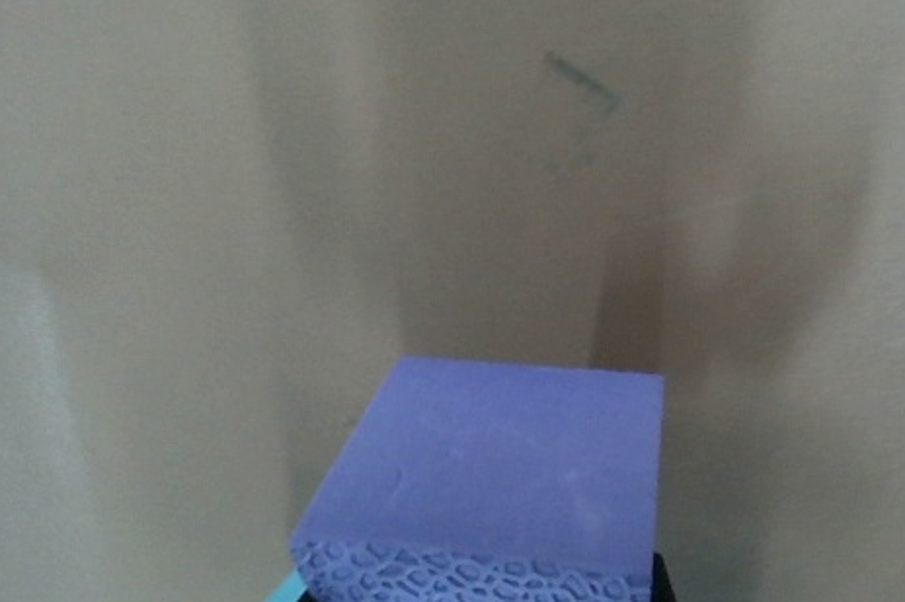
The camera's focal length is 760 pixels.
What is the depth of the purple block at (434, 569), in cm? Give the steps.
Real size ~ 5.7 cm
Edge pixels: (296, 559), (648, 586)
Apparent size = sqrt((648 - 296)**2 + (586 - 559)**2) = 353 px
Distance from the camera = focal length * real size / apparent size = 760 * 5.7 / 353 = 12.3 cm
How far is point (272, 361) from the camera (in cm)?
22.5
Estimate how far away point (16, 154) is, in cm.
22.5
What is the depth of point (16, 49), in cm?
21.1
